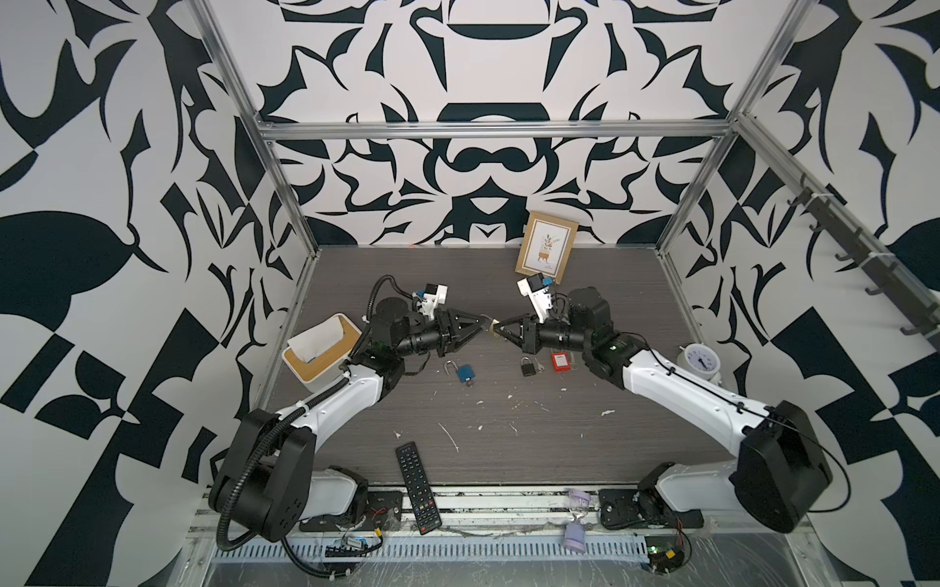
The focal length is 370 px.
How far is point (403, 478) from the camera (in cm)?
78.6
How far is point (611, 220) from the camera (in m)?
1.21
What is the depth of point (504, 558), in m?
0.71
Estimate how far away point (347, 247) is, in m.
1.27
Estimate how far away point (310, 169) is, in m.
1.06
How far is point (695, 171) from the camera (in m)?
1.08
